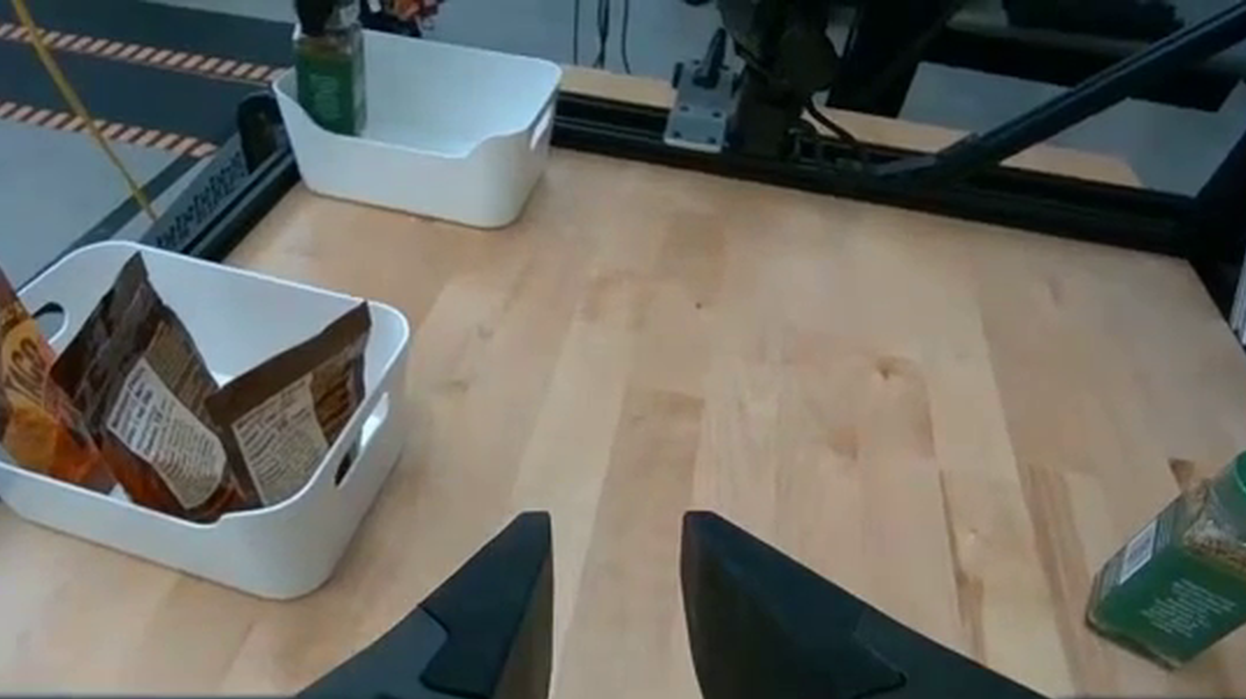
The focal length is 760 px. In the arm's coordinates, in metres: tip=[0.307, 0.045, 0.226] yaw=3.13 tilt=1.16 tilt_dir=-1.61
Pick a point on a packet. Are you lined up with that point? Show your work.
Packet: pixel (287, 405)
Spot straight below the gripper: below the picture
Error right in the picture ~ -0.106 m
Error up in the picture ~ 0.160 m
Picture right, in the arm's axes = (cos(yaw), sin(yaw)) = (cos(3.13), sin(3.13)) = (-1.000, 0.012)
Picture up, in the arm's axes = (-sin(yaw), cos(yaw)) = (-0.012, -1.000)
Move = error right * picture right + error up * picture up = -0.106 * (-1.000, 0.012) + 0.160 * (-0.012, -1.000) = (0.104, -0.161) m
New position = tip + move = (0.307, 0.045) + (0.104, -0.161) = (0.411, -0.116) m
Length of the move = sqrt(0.104**2 + (-0.161)**2) = 0.192 m
Lined up (within 0.02 m)? 0.192 >= 0.02, so no
